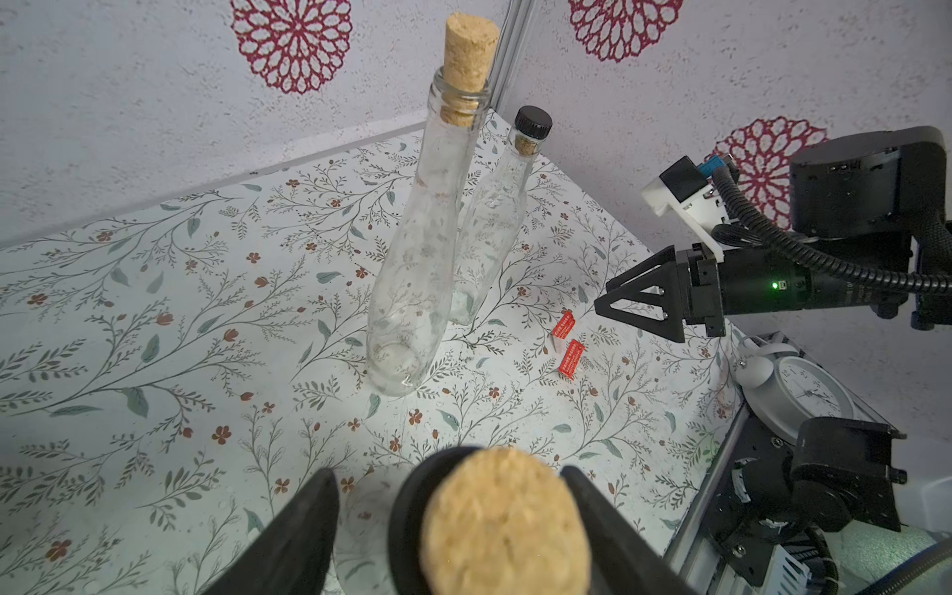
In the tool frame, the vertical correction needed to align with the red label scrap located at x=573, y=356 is 19.6 centimeters down.
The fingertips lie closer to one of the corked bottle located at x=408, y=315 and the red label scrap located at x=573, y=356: the corked bottle.
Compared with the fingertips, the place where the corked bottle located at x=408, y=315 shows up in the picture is higher.
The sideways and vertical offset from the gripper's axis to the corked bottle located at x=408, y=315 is 3.5 centimeters left and 4.3 centimeters down.
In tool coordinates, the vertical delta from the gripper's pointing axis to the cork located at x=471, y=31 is 11.5 centimeters up.
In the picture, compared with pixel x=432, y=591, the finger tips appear higher.
